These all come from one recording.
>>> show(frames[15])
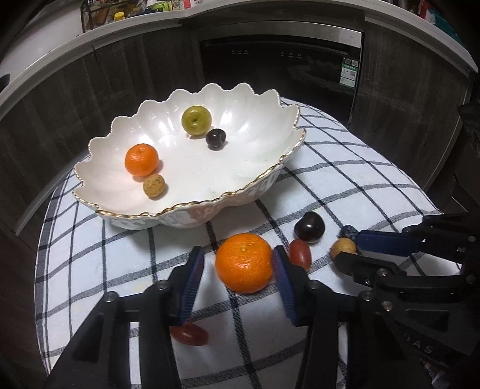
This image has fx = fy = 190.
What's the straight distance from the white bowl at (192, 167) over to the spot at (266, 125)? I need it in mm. approximately 117 mm
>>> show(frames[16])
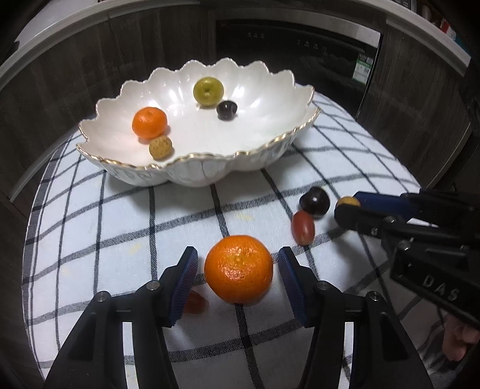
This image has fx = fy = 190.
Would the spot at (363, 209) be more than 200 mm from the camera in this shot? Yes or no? no
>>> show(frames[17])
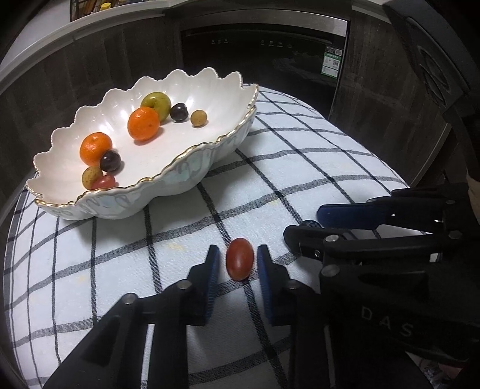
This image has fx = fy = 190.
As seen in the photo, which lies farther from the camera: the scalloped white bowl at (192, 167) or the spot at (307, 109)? the spot at (307, 109)
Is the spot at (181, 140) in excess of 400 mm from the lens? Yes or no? no
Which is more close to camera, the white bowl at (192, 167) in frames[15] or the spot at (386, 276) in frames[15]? the spot at (386, 276) in frames[15]
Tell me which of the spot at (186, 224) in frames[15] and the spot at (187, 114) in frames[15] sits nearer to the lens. the spot at (186, 224) in frames[15]
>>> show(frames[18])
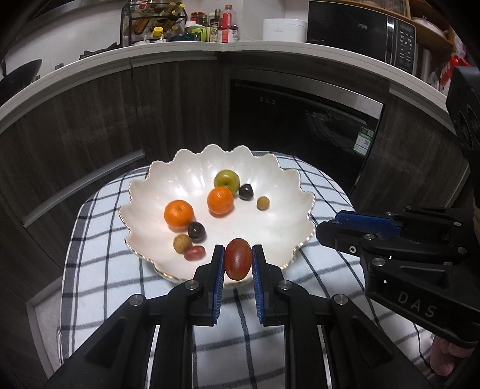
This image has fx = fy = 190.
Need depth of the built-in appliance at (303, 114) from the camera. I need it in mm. approximately 525 mm
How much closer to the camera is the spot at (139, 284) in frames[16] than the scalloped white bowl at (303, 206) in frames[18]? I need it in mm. 146 mm
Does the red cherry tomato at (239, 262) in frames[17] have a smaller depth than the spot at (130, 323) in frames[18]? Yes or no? no
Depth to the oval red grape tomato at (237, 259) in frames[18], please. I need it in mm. approximately 111 mm
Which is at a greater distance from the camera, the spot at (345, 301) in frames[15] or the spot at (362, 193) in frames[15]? the spot at (362, 193) in frames[15]
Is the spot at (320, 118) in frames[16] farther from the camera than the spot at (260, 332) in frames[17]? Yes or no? yes
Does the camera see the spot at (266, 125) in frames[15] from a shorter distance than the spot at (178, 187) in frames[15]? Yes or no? no
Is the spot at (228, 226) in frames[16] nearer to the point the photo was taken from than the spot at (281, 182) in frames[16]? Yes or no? yes
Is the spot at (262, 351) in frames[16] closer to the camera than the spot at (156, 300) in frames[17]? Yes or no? no
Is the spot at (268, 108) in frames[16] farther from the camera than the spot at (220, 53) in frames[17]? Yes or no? no
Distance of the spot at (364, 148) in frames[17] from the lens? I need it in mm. approximately 205 mm
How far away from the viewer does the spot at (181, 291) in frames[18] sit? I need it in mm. approximately 74 mm
